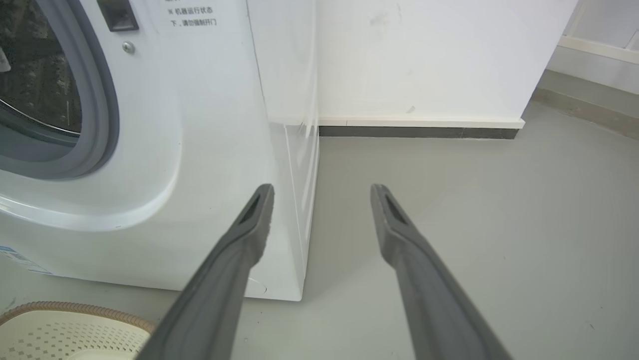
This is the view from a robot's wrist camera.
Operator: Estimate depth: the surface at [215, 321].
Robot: 0.059 meters
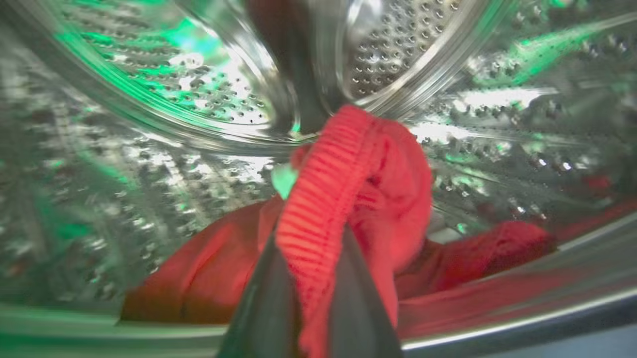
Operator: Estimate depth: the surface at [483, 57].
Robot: 0.282 meters
